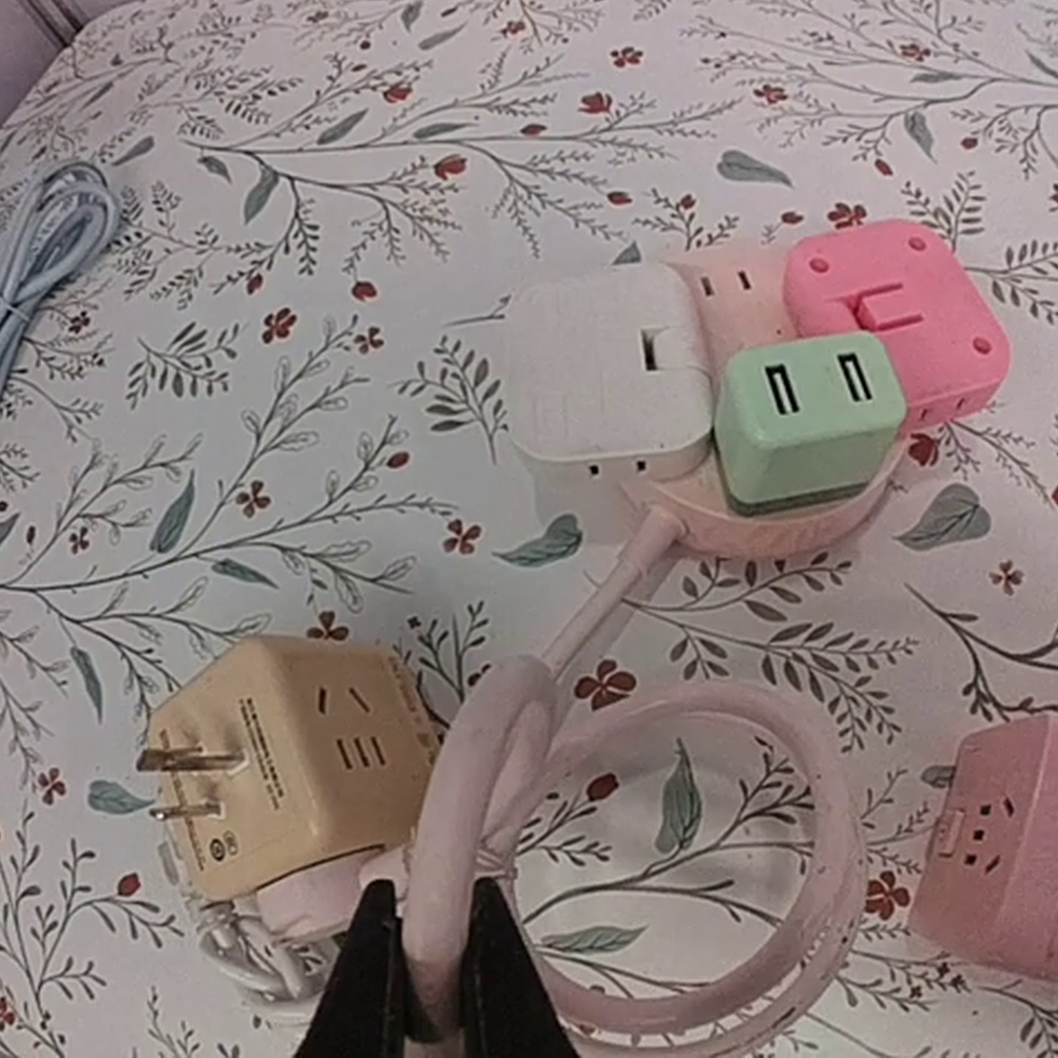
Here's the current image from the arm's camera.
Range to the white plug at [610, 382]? Roughly 20.1 cm
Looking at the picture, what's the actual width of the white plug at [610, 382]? Roughly 5.6 cm
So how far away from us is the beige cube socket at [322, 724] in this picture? Roughly 18.4 cm
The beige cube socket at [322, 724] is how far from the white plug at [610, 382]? Roughly 11.7 cm
